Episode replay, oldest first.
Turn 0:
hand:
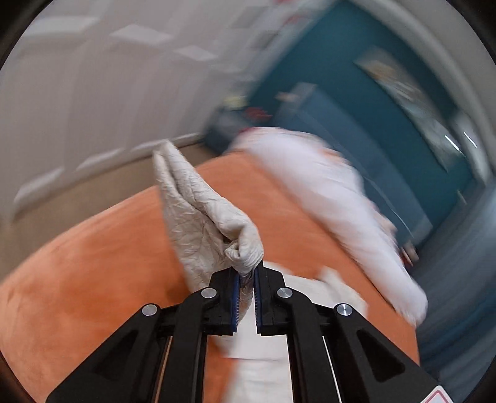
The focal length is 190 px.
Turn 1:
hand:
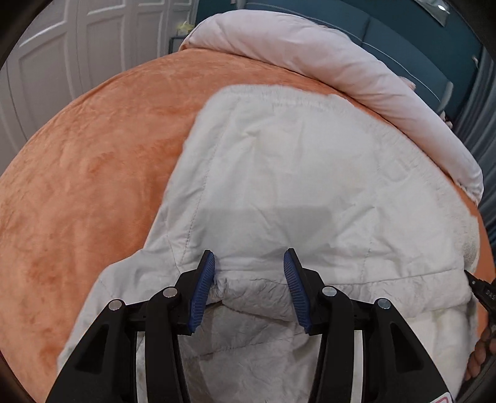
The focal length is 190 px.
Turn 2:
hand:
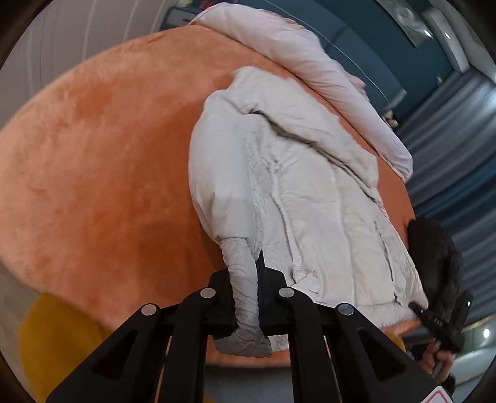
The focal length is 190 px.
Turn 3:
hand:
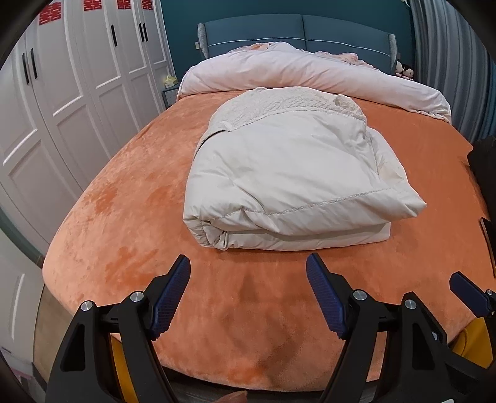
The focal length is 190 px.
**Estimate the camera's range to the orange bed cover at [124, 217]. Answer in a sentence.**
Measured from the camera, the orange bed cover at [124, 217] is 30.4 cm away.

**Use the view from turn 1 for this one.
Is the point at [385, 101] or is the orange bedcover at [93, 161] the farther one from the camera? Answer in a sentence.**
Of the point at [385, 101] and the orange bedcover at [93, 161], the one farther from the camera is the point at [385, 101].

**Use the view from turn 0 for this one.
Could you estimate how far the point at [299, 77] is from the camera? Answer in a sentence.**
The camera is separated from the point at [299, 77] by 142.2 cm.

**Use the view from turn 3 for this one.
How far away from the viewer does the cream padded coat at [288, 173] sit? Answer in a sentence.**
The z-distance from the camera to the cream padded coat at [288, 173] is 17.0 cm.

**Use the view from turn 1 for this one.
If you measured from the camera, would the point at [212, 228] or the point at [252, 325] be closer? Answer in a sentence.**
In the comparison between the point at [212, 228] and the point at [252, 325], the closer to the camera is the point at [252, 325].

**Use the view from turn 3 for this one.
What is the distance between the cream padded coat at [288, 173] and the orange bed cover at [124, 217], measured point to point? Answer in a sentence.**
In the real scene, the cream padded coat at [288, 173] and the orange bed cover at [124, 217] are separated by 30.4 cm, point to point.

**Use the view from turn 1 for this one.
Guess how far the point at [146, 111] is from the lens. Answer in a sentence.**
The scene depth at the point at [146, 111] is 21.5 cm.

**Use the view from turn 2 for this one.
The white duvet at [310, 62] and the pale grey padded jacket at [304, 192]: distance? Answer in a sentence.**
The real-world distance between the white duvet at [310, 62] and the pale grey padded jacket at [304, 192] is approximately 81.8 cm.

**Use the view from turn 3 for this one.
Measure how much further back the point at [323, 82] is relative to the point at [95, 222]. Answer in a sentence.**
Relative to the point at [95, 222], the point at [323, 82] is further back by 42.3 cm.

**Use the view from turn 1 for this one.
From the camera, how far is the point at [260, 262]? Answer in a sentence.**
The depth of the point at [260, 262] is 12.1 cm.

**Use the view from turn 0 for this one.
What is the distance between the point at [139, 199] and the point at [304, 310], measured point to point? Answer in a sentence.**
The Euclidean distance from the point at [139, 199] to the point at [304, 310] measures 37.9 cm.

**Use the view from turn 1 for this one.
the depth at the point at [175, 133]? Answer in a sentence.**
Measured from the camera, the point at [175, 133] is 19.8 cm away.

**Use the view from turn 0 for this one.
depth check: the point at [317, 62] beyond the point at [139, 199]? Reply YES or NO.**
YES

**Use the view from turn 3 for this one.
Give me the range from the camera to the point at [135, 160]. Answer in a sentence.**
Relative to the camera, the point at [135, 160] sits at a depth of 45.7 cm.

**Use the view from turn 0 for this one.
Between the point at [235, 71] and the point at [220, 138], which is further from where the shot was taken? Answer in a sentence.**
Between the point at [220, 138] and the point at [235, 71], the one lying at greater depth is the point at [220, 138].

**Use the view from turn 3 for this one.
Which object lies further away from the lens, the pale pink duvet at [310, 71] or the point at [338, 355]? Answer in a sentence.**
Of the pair the pale pink duvet at [310, 71] and the point at [338, 355], the one farther out is the pale pink duvet at [310, 71].

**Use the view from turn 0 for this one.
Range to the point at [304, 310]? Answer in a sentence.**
Looking through the camera, the point at [304, 310] is about 6.7 cm away.

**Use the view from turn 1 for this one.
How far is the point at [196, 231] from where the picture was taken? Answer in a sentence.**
The camera is separated from the point at [196, 231] by 12.4 cm.

